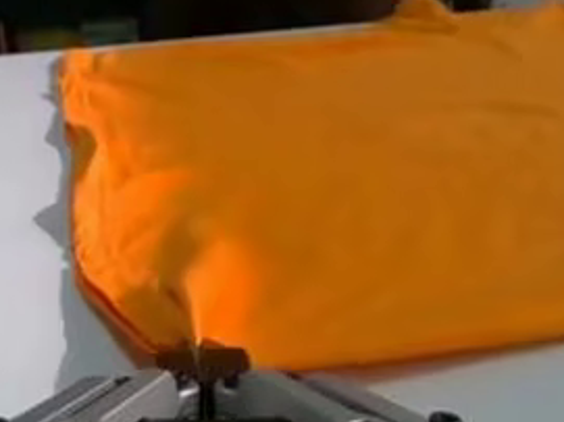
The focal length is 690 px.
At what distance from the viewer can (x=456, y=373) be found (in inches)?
10.20

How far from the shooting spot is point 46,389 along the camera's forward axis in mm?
236

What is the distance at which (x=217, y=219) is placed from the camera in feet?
1.120

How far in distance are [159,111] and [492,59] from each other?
27.7 cm

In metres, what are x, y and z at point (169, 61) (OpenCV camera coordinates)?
(-0.095, -0.125, 0.566)

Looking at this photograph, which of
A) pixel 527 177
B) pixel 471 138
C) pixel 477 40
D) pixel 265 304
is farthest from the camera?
pixel 477 40

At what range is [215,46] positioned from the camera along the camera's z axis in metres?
0.607

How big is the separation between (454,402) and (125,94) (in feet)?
1.107

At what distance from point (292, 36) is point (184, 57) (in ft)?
0.404

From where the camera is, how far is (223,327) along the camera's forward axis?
27.3cm

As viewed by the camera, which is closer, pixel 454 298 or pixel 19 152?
pixel 454 298

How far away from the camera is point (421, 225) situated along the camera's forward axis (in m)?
0.348

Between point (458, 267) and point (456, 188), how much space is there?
78mm

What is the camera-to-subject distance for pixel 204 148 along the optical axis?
0.417 meters

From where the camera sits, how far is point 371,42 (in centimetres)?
61.8

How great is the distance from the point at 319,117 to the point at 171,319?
236 millimetres

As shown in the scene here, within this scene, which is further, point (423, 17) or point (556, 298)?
point (423, 17)

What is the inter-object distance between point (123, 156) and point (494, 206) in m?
0.204

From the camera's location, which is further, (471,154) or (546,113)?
(546,113)

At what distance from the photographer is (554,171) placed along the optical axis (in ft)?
1.334

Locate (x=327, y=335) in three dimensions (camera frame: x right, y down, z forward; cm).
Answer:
(1.6, 4.7, 26.7)

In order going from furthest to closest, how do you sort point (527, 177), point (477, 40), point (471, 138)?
1. point (477, 40)
2. point (471, 138)
3. point (527, 177)

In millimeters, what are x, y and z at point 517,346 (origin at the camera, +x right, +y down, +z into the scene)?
(85, 50, 274)
